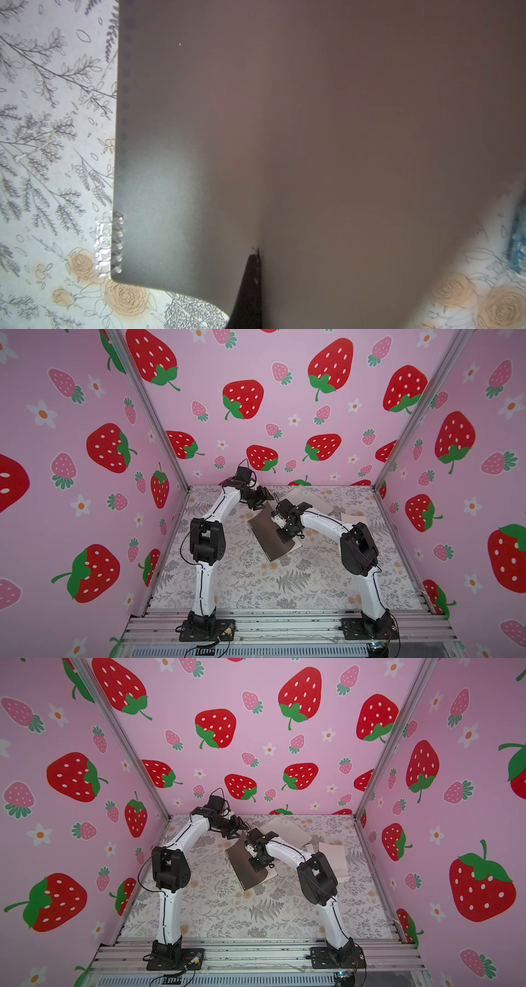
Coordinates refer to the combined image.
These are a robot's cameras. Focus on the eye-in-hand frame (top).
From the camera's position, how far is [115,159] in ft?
0.392

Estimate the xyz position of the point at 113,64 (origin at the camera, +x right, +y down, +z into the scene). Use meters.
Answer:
(-0.085, -0.052, 0.107)

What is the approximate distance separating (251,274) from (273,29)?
0.373 feet

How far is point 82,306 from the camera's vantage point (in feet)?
0.486

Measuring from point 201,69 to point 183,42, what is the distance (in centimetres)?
1.7

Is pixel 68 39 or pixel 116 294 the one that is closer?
pixel 68 39

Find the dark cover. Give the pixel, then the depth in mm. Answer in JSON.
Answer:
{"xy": [198, 128], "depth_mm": 111}

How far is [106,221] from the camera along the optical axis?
130 mm

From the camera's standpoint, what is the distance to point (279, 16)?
99mm

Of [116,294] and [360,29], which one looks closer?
[360,29]

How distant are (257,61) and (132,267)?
16.2cm

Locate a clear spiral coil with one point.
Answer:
(110, 244)

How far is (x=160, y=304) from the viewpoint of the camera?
14.9cm

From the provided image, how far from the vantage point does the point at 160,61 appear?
106 mm

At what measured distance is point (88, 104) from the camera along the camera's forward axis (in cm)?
11.1

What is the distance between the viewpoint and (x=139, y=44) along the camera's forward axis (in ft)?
0.344

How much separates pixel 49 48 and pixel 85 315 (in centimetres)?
18.5

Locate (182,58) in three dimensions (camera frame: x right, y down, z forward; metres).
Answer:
(-0.044, -0.054, 0.104)
